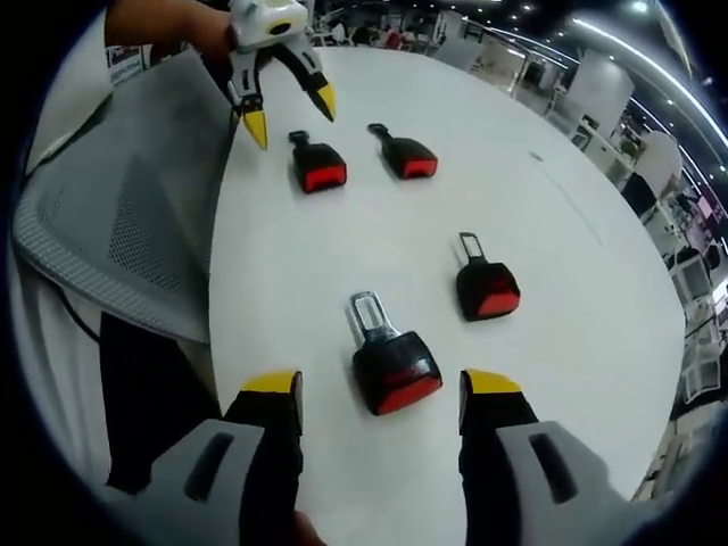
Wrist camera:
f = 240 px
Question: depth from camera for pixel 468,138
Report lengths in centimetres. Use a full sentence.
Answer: The distance between the camera and pixel 468,138 comes out to 40.8 centimetres.

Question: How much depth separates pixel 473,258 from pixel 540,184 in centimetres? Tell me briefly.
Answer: Relative to pixel 473,258, pixel 540,184 is further back by 17.5 centimetres.

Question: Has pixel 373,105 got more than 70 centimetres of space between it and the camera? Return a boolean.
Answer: False

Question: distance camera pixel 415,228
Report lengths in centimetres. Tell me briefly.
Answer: Pixel 415,228 is at a depth of 24.8 centimetres.

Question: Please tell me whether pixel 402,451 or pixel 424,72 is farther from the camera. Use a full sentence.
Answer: When pixel 402,451 and pixel 424,72 are compared by camera distance, the farther is pixel 424,72.

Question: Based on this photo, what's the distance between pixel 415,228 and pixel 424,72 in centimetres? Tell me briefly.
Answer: Pixel 415,228 and pixel 424,72 are 82.5 centimetres apart.

